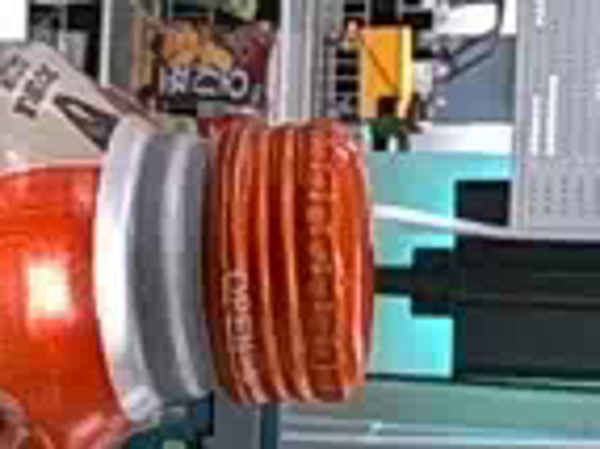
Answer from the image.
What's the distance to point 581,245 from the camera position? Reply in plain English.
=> The camera sees point 581,245 at a depth of 1.52 m.
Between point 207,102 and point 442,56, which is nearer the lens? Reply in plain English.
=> Of point 442,56 and point 207,102, the camera is closer to point 207,102.
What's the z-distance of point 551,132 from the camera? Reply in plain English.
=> The camera depth at point 551,132 is 1.52 m.
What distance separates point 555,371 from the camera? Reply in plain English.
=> Point 555,371 is at a depth of 1.59 m.
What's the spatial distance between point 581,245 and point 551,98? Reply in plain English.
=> The direct distance between point 581,245 and point 551,98 works out to 0.24 m.
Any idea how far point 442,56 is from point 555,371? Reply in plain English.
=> The distance of point 442,56 from point 555,371 is about 7.96 m.
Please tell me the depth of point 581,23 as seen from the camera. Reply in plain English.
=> The z-distance from the camera to point 581,23 is 1.52 m.
